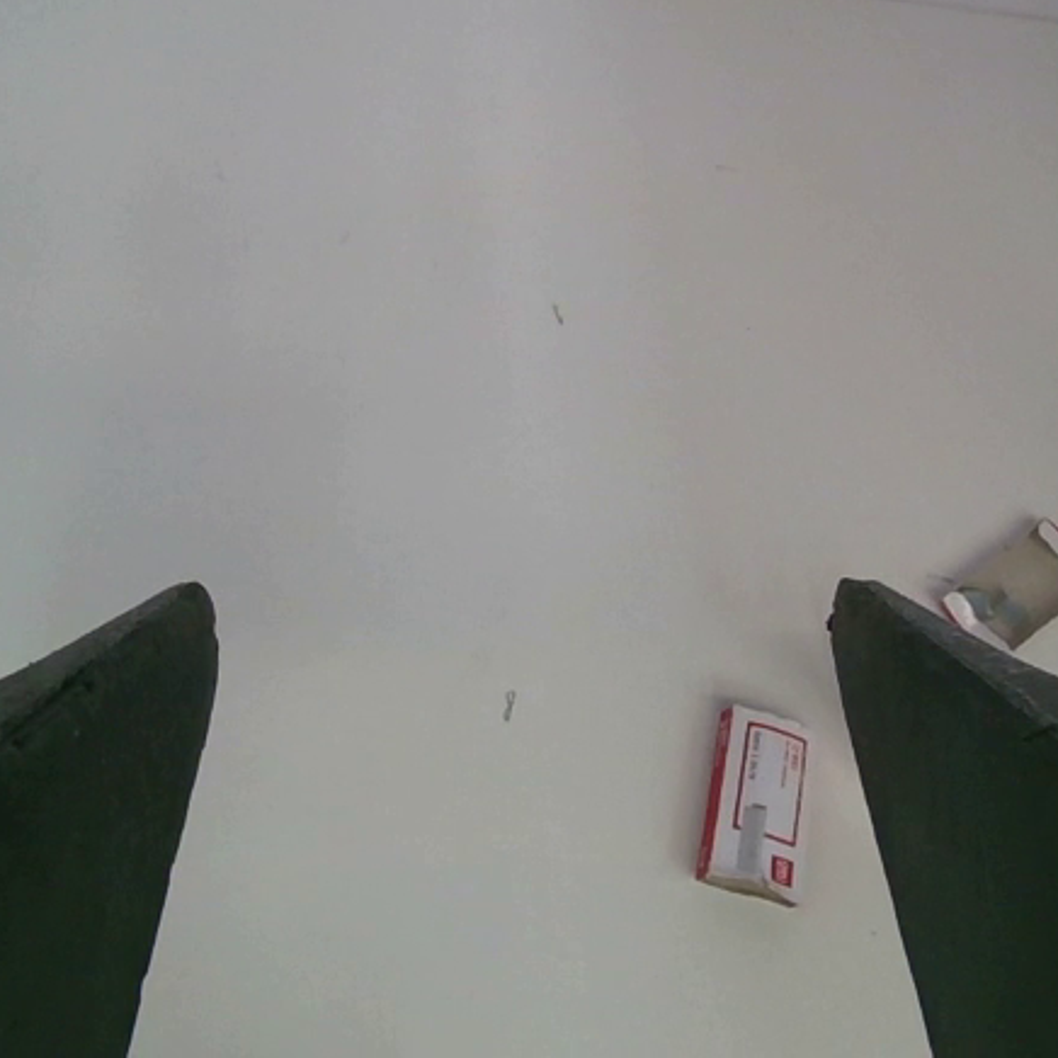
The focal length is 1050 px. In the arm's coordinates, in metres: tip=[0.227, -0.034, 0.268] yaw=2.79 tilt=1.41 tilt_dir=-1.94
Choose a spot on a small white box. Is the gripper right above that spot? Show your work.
Small white box: at (748, 862)
Where the gripper would land: (415, 899)
Error right in the picture: about 0.120 m
Error up in the picture: about 0.013 m
Picture right, in the arm's axes = (cos(yaw), sin(yaw)) = (cos(2.79), sin(2.79)) = (-0.939, 0.344)
Picture up, in the arm's axes = (-sin(yaw), cos(yaw)) = (-0.344, -0.939)
Move = error right * picture right + error up * picture up = 0.120 * (-0.939, 0.344) + 0.013 * (-0.344, -0.939) = (-0.117, 0.029) m
New position = tip + move = (0.227, -0.034) + (-0.117, 0.029) = (0.110, -0.005) m
Length of the move = sqrt((-0.117)^2 + 0.029^2) = 0.121 m
Lined up (within 0.02 m)? 0.121 >= 0.02, so no
